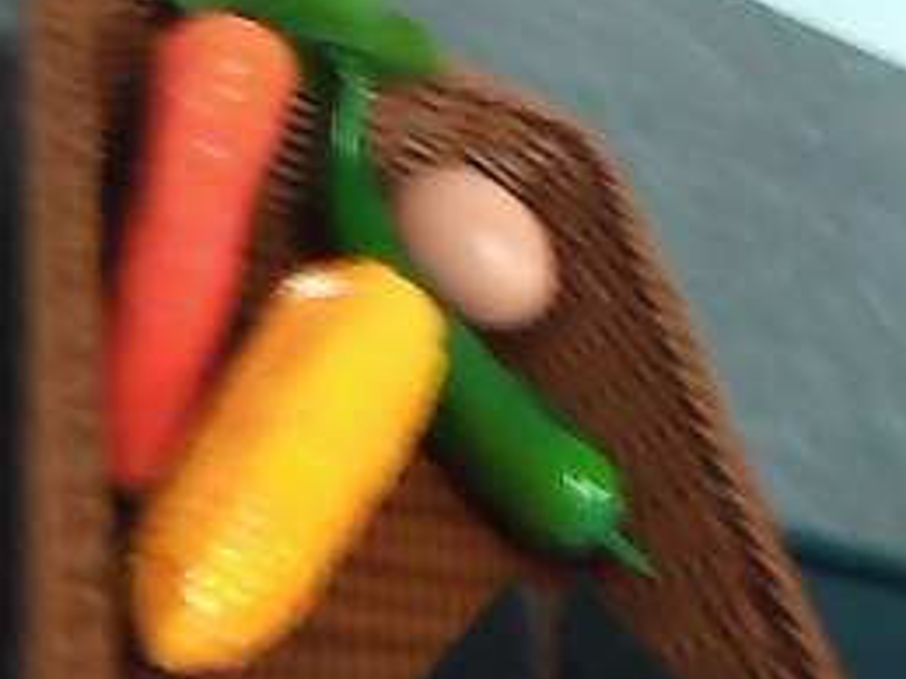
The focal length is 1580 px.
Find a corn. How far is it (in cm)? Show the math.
Position in the image: (285, 470)
Edge pixels: (197, 419), (369, 527)
Apparent span = sqrt((369 - 197)^2 + (527 - 419)^2) = 203 px
Actual span: about 4.7 cm
Depth = focal length * actual span / apparent span = 1580 * 4.7 / 203 = 36.6 cm
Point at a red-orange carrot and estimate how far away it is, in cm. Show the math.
Position in the image: (190, 239)
Edge pixels: (122, 244), (243, 263)
Apparent span = sqrt((243 - 122)^2 + (263 - 244)^2) = 122 px
Actual span: about 3.2 cm
Depth = focal length * actual span / apparent span = 1580 * 3.2 / 122 = 41.4 cm
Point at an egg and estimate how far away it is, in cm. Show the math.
Position in the image: (477, 246)
Edge pixels: (410, 177), (546, 313)
Apparent span = sqrt((546 - 410)^2 + (313 - 177)^2) = 192 px
Actual span: about 5.9 cm
Depth = focal length * actual span / apparent span = 1580 * 5.9 / 192 = 48.6 cm
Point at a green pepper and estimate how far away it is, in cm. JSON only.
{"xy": [491, 418], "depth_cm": 43.0}
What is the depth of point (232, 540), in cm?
32.4
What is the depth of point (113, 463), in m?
0.356
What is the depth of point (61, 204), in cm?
35.6
